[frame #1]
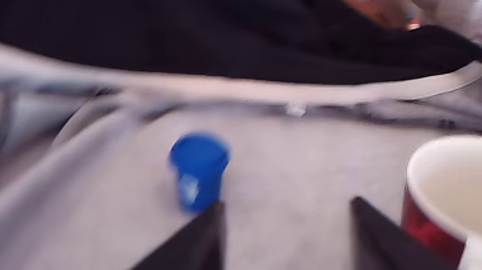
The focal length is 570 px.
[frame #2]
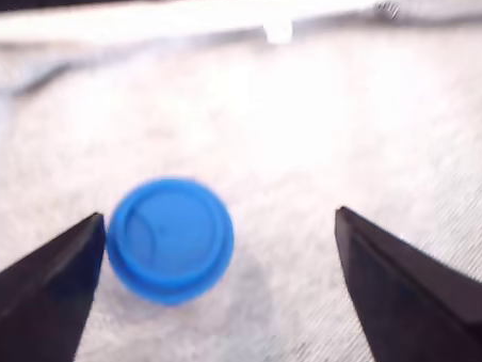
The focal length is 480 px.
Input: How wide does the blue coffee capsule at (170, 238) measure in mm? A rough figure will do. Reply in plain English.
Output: roughly 37 millimeters
